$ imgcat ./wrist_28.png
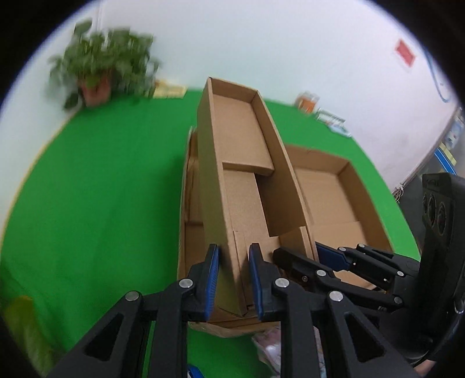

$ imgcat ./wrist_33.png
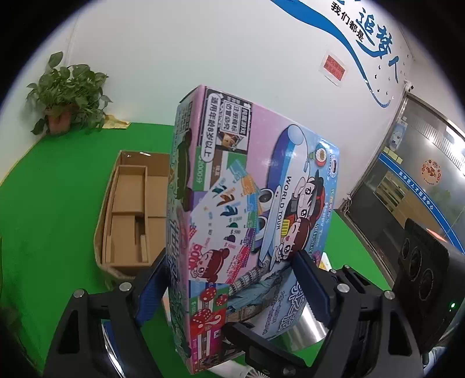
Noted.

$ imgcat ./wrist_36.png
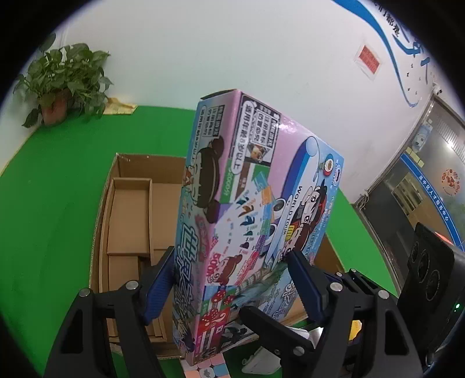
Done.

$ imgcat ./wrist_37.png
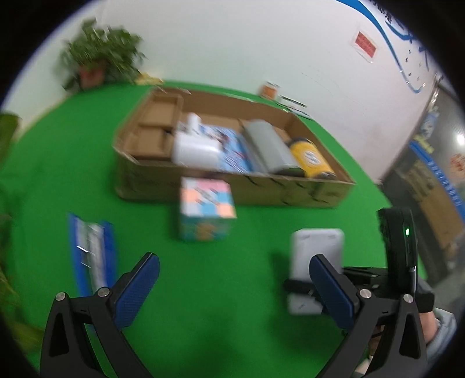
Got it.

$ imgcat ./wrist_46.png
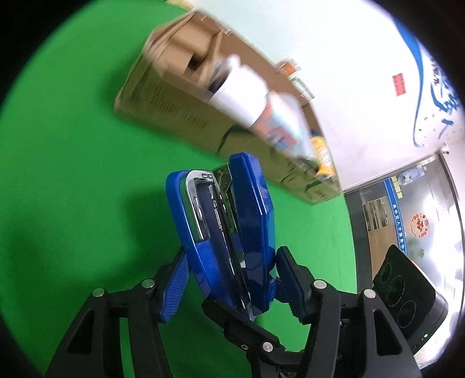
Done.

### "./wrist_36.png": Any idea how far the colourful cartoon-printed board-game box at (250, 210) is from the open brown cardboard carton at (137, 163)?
About 316 mm

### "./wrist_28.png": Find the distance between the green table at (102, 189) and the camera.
About 296 mm

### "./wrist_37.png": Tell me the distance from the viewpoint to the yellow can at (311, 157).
About 298 mm

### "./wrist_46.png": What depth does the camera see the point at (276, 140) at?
About 199 mm

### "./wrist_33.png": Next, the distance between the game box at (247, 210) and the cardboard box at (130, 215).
About 308 mm

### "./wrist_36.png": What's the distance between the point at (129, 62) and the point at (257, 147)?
About 770 mm

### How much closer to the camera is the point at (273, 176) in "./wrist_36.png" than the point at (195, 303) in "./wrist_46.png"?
72 mm

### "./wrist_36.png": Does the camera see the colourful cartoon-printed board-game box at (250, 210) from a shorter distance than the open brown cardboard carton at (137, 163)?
Yes

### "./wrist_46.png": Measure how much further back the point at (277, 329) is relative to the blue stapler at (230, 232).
About 98 mm

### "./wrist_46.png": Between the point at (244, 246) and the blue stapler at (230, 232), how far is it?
About 14 mm

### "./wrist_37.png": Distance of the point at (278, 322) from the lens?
About 180 mm

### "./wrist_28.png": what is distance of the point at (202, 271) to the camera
About 87 mm

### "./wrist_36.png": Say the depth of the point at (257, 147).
About 69 mm

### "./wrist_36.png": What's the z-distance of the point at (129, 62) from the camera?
About 461 mm

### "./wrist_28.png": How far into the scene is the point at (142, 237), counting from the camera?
About 268 mm

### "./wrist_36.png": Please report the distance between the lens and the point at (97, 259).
About 182 mm

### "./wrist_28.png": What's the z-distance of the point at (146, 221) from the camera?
About 286 mm

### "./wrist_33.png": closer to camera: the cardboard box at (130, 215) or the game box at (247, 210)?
The game box

